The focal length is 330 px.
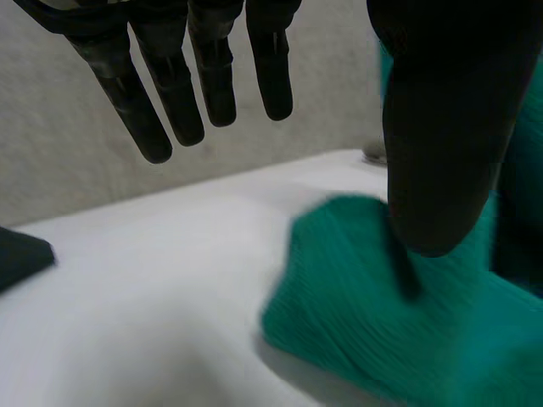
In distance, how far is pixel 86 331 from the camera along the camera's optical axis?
10.29 inches

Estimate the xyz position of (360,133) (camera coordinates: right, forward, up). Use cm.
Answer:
(27.6, 104.8, 23.0)

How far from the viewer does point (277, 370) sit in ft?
0.682

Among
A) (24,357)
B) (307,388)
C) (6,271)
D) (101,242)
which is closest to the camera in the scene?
(307,388)

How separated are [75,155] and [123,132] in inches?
3.85

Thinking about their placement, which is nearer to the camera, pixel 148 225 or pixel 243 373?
pixel 243 373

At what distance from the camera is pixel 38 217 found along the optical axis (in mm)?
601

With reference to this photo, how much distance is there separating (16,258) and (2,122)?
0.345m

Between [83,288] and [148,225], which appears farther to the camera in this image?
[148,225]

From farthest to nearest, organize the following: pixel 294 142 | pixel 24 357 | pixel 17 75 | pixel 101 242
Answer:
pixel 294 142 > pixel 17 75 > pixel 101 242 > pixel 24 357

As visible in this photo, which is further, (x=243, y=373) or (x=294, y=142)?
(x=294, y=142)

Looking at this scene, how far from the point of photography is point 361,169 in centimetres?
71.0

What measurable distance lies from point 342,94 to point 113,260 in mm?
806

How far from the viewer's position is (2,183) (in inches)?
22.11

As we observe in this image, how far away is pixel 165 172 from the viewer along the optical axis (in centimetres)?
72.0

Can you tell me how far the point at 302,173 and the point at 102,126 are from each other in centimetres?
41.2

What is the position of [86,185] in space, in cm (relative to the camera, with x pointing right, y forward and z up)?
(-35.6, 63.6, 4.1)

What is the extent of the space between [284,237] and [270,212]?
0.101m

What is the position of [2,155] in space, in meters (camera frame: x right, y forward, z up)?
(-0.453, 0.555, 0.086)

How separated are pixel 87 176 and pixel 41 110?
134 millimetres

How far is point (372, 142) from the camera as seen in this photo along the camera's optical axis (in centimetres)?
72.1

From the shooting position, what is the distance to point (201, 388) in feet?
0.659

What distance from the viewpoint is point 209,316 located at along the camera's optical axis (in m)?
0.266
